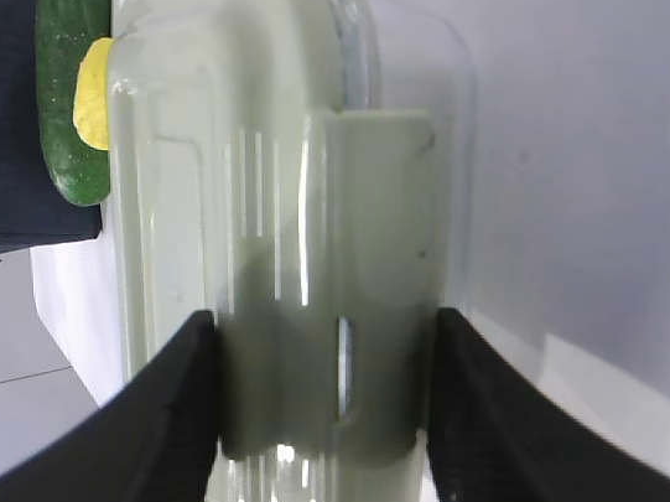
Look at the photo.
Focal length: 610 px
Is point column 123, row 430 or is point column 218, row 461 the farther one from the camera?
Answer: point column 218, row 461
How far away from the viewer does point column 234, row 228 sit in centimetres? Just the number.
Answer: 9.5
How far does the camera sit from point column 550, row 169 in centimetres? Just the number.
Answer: 12.0
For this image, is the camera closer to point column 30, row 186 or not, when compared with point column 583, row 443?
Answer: no
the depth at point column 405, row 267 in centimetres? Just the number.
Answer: 8.9
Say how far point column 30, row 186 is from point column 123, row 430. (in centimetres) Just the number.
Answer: 37.6
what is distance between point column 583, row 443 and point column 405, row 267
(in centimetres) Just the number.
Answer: 3.2
